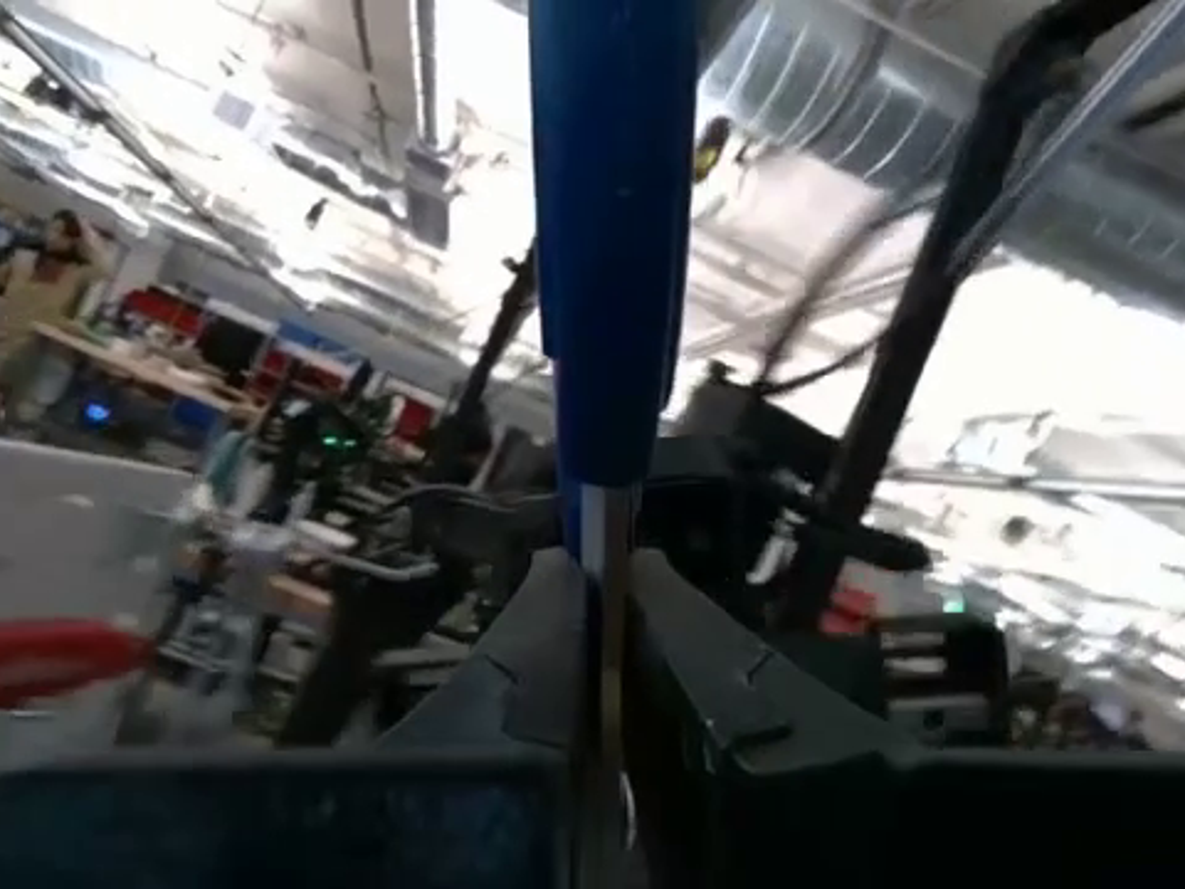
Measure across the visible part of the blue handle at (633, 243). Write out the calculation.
True size ≈ 1.3 cm
Edge pixels: (540, 247), (686, 241)
Apparent size = √((686 − 540)² + (247 − 241)²) = 146 px
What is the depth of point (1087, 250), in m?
2.70
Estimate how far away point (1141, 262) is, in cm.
267.2
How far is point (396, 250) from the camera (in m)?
5.08
